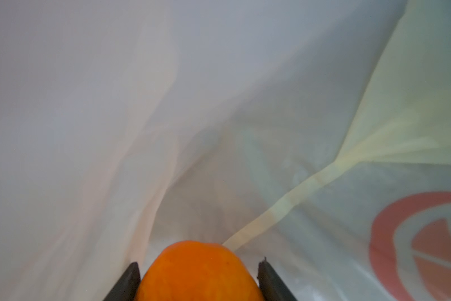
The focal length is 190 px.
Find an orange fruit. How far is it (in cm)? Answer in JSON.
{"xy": [199, 297], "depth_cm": 6.5}
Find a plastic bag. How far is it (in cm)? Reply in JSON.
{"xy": [118, 110], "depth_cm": 17.3}
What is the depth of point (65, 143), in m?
0.200
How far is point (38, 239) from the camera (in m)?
0.214
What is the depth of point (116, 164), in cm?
17.2
